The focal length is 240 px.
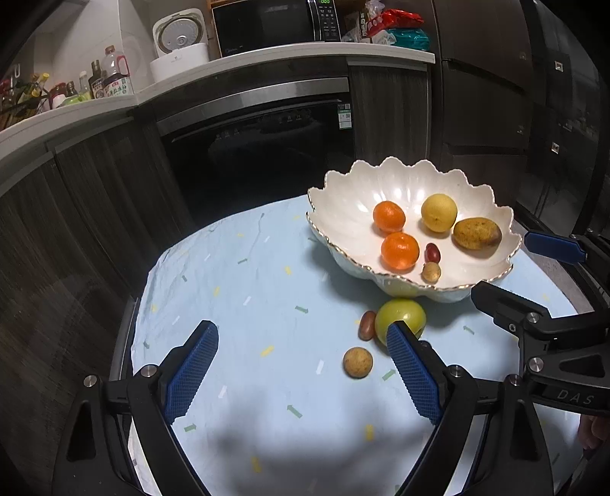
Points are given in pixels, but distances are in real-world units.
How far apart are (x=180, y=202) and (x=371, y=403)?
761 millimetres

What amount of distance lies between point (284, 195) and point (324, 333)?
0.629 metres

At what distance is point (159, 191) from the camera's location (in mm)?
592

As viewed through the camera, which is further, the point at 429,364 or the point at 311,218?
the point at 311,218

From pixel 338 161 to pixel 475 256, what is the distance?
0.596 m

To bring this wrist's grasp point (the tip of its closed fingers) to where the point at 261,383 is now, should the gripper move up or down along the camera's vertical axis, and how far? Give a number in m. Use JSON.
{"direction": "down", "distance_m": 0.081}

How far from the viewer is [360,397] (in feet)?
0.571

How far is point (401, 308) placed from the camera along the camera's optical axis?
0.610 ft

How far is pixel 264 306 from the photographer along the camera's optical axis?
10.27 inches

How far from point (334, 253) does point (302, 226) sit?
15.2cm

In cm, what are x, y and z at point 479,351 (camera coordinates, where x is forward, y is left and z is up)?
(17.4, -18.0, -9.4)

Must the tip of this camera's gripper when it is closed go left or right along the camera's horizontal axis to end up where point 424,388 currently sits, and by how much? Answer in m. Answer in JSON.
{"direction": "right", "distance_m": 0.045}

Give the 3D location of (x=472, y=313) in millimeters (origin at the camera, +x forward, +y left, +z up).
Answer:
(207, -191, -61)

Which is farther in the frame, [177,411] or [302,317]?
[302,317]

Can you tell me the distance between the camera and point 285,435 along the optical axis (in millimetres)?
156

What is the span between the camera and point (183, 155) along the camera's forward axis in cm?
59.5

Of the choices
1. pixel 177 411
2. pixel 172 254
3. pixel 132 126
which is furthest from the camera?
pixel 132 126

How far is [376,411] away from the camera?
0.530 ft

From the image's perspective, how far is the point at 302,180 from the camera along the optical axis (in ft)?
2.477

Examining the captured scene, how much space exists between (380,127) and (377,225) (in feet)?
1.880

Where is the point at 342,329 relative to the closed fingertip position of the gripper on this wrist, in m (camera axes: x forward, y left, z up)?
(0.097, -0.041, -0.037)

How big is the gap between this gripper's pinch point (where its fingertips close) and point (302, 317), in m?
0.119

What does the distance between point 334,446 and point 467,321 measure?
0.185 meters

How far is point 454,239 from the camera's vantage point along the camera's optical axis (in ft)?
0.930

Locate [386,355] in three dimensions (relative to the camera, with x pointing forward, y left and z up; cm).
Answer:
(19.9, -8.0, -9.2)

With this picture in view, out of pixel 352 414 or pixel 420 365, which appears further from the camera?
pixel 352 414

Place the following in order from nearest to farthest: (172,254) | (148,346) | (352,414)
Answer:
(352,414), (148,346), (172,254)
